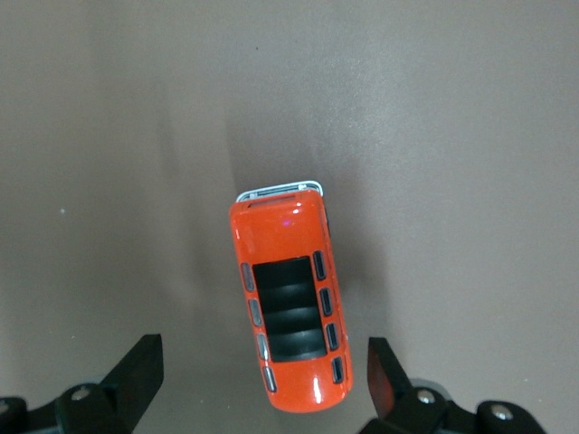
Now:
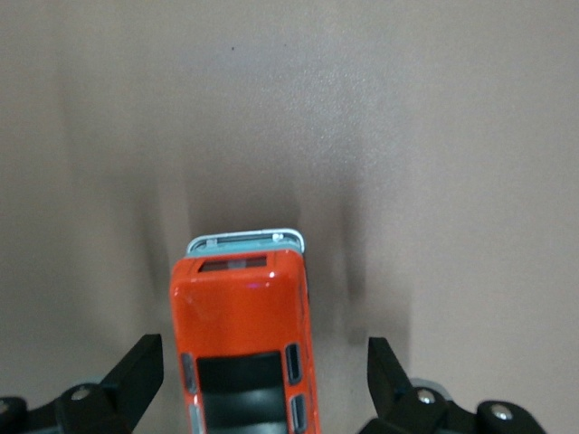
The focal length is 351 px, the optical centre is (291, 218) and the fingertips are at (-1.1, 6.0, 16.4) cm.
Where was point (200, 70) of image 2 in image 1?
[234, 67]
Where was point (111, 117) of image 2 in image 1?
[171, 110]
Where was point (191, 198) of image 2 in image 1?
[234, 165]
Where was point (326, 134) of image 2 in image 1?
[333, 106]
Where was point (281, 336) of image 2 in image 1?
[309, 246]
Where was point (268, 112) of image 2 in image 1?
[287, 94]
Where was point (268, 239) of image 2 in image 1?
[295, 189]
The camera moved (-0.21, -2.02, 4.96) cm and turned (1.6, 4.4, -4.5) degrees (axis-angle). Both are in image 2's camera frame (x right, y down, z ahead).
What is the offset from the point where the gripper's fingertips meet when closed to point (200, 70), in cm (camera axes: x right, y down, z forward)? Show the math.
Match in image 1: (234, 67)
Lens distortion: small
Corrected for the turn = (234, 67) rotated by (-1.6, -4.4, 4.5) degrees = (219, 71)
Disparity in x = 219 − 200 = 19 px
Pixels from centre = 219 − 291 = -72 px
Depth = (focal length × move right − pixels from centre × move ahead) ÷ disparity = (351 × (-0.21) − (-72) × 4.96) ÷ 19 = (-73.71 − (-357.12)) ÷ 19 = 283.41 ÷ 19 = 14.9 cm
Right of the camera = (x − centre x) × depth ÷ focal length = (200 − 291) × 14.9 ÷ 351 = -3.9 cm
Down from the camera = (y − centre y) × depth ÷ focal length = (70 − 218) × 14.9 ÷ 351 = -6.3 cm
From the fingertips = (right, down, depth) − fingertips = (-3.9, -6.3, 14.9) − (-1.1, 6.0, 16.4) = (-2.8, -12.3, -1.5) cm
Between the fingers? no
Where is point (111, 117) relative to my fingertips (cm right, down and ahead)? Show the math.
Match in image 1: (171, 110)
Lens distortion: small
Corrected for the turn = (171, 110) rotated by (-1.6, -4.4, 4.5) degrees = (150, 107)
Disparity in x = 150 − 111 = 39 px
Pixels from centre = 150 − 291 = -141 px
Depth = (focal length × move right − pixels from centre × move ahead) ÷ disparity = (351 × (-0.21) − (-141) × 4.96) ÷ 39 = (-73.71 − (-699.36)) ÷ 39 = 625.65 ÷ 39 = 16.0 cm
Right of the camera = (x − centre x) × depth ÷ focal length = (111 − 291) × 16.0 ÷ 351 = -8.2 cm
Down from the camera = (y − centre y) × depth ÷ focal length = (117 − 218) × 16.0 ÷ 351 = -4.6 cm
From the fingertips = (right, down, depth) − fingertips = (-8.2, -4.6, 16.0) − (-1.1, 6.0, 16.4) = (-7.1, -10.6, -0.4) cm
Between the fingers? no
